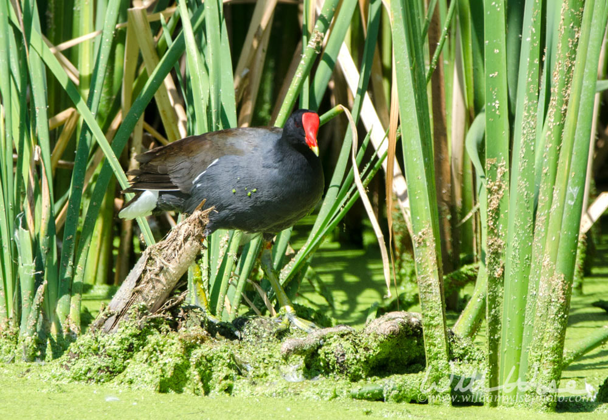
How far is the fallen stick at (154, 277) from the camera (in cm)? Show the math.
Edges: (204, 210), (111, 332)
Physical size ≈ 16.0 cm
Size in the image = √((204 − 111)² + (332 − 210)²) = 153 px
Focal length ≈ 10130 px
Distance from the camera = focal length × physical size ÷ size in the image = 10130 × 16.0 ÷ 153 = 1059.3 cm
